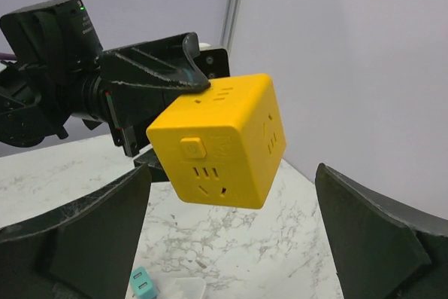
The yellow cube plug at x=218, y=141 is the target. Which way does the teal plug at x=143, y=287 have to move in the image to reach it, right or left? right
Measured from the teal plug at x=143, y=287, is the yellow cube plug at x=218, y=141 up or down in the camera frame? up
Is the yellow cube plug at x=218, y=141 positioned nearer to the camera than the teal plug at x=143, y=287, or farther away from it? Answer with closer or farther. closer
